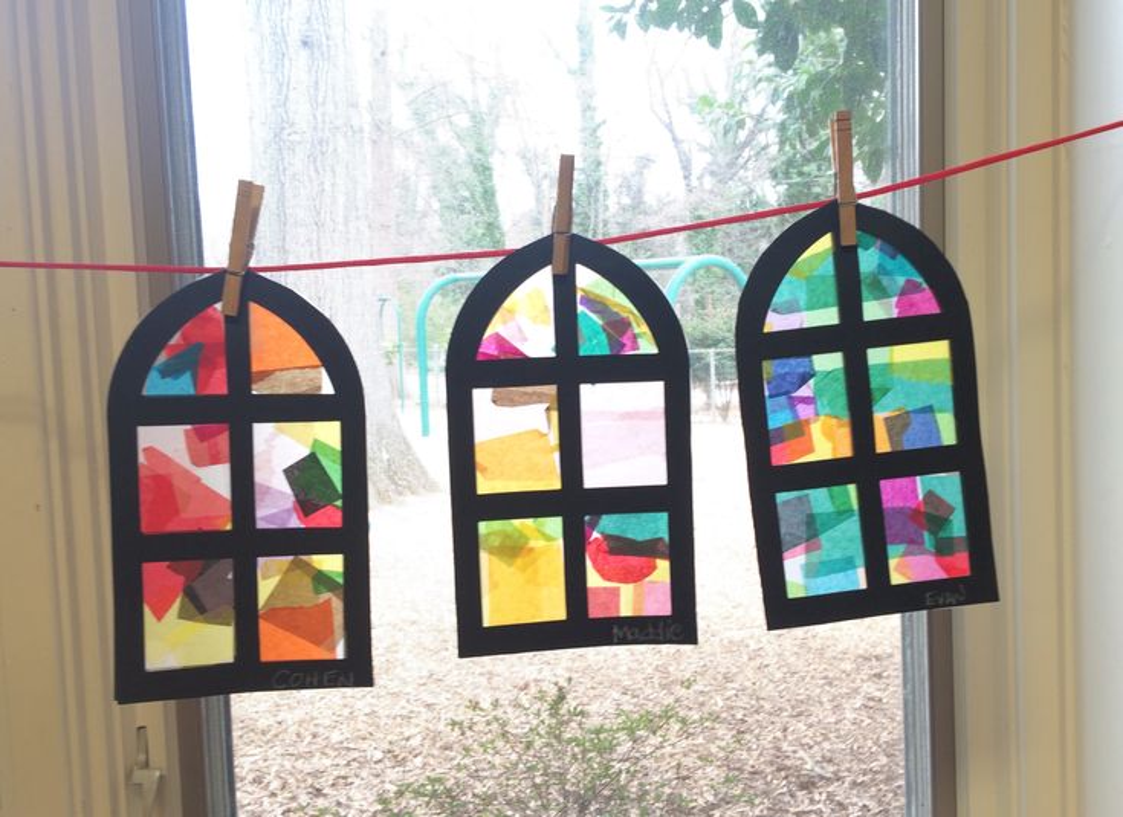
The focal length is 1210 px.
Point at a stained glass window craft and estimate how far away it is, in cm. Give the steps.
Pixel: (237, 500)
Edge pixels: (240, 689), (246, 274)
Span in pixels = sqrt((246 - 240)^2 + (689 - 274)^2) = 415 px
Physical span ≈ 24.4 cm
Distance = focal length * physical span / span in pixels = 1210 * 24.4 / 415 = 71.1 cm
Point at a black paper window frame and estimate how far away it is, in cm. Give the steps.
Pixel: (240, 498)
Edge pixels: (222, 275), (240, 691)
Span in pixels = sqrt((240 - 222)^2 + (691 - 275)^2) = 416 px
Physical span ≈ 24.4 cm
Distance = focal length * physical span / span in pixels = 1210 * 24.4 / 416 = 71.0 cm
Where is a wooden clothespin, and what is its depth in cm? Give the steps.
Pixel: (240, 243)
Edge pixels: (228, 316), (252, 182)
Span in pixels = sqrt((252 - 228)^2 + (316 - 182)^2) = 136 px
Physical span ≈ 8.0 cm
Distance = focal length * physical span / span in pixels = 1210 * 8.0 / 136 = 71.2 cm
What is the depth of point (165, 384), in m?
0.706
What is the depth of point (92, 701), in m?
0.831
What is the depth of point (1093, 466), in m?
0.828
